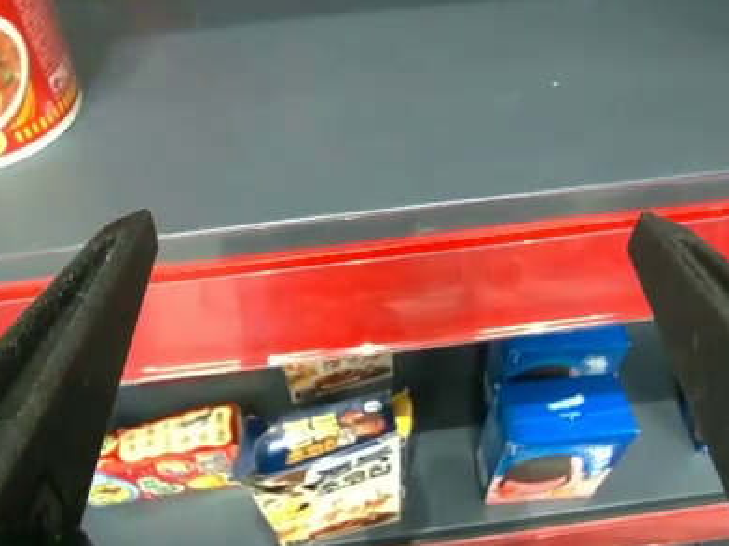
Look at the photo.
1. What is the depth value of the point at [174, 144] in inches? Roughly is fine. Tell me briefly.
It's about 8 in away.
2. As seen in the photo, which lies farther from the camera: the point at [340, 2] or the point at [280, 138]? Tell me briefly.
The point at [340, 2] is further away.
3. Could you check if the point at [84, 282] is closer to the camera than 2.2 in? Answer yes or no.
no
4. Find the depth of the point at [390, 235]. In inches, please. Roughly is fine. Tell me briefly.
The point at [390, 235] sits about 7 in away.
5. what depth is the point at [573, 345] at
In inches, please. Roughly is fine. Tell me briefly.
About 18 in.
6. Between the point at [573, 345] and the point at [280, 138], what's the distance in inches? Roughly is fine. Tell me briefly.
~13 in
7. What's the straight distance from the point at [390, 235] over to the point at [174, 144] in inches? Roughly is fine. Tell me briefly.
Approximately 3 in.
8. I want to know how far the point at [383, 2] is from the camera. In inches, please. Roughly is fine. Tell me briefly.
Somewhere near 10 in.
